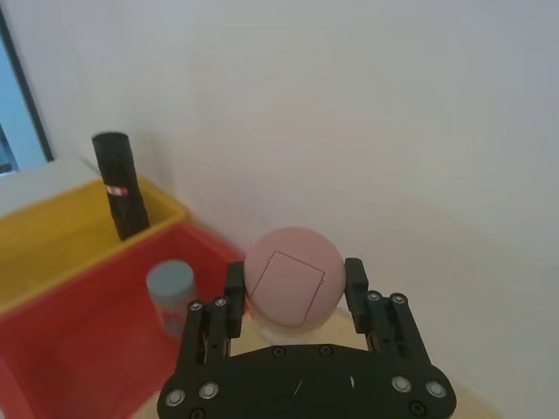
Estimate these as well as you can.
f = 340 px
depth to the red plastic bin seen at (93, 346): 14.9 inches.
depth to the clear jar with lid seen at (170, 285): 14.0 inches.
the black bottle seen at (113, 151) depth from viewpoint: 17.0 inches.
